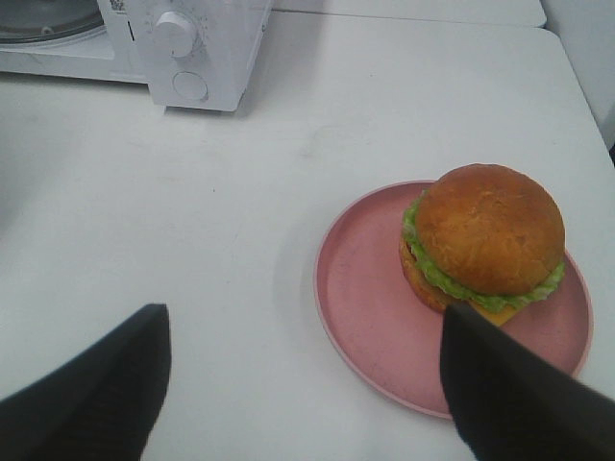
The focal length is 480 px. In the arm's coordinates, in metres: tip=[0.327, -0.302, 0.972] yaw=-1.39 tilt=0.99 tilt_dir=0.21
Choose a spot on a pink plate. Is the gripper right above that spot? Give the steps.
Pink plate: at (365, 298)
Spot straight below the gripper: below the image
Gap right in the image ≈ 0.040 m
Gap up in the image ≈ 0.121 m
Image right, in the arm's axes = (cos(yaw), sin(yaw)) = (cos(-1.39), sin(-1.39)) = (0.180, -0.984)
Image up, in the arm's axes = (-sin(yaw), cos(yaw)) = (0.984, 0.180)
Move = gap right × image right + gap up × image up = 0.040 × (0.180, -0.984) + 0.121 × (0.984, 0.180) = (0.126, -0.018) m
Target = tip + move = (0.327, -0.302) + (0.126, -0.018) = (0.453, -0.320) m
Length of the move = √(0.126² + (-0.018)²) = 0.127 m
Lined up (within 0.02 m)? 0.127 ≥ 0.02, so no
